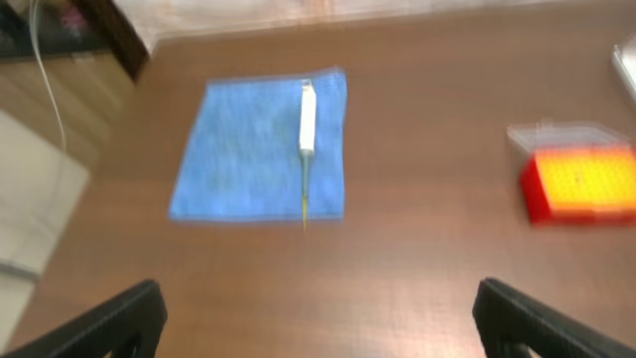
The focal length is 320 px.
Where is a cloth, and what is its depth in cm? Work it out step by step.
Location: (238, 149)
Endpoints: (187, 146), (343, 146)
Size in the image = 343 - 187 = 156 px
Real size: about 29.0 cm
Depth = focal length * real size / size in the image = 320 * 29.0 / 156 = 59.5 cm
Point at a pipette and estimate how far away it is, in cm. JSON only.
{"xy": [307, 125], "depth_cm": 53.4}
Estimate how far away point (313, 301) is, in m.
0.431
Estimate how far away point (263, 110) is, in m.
0.615
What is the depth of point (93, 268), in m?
0.509
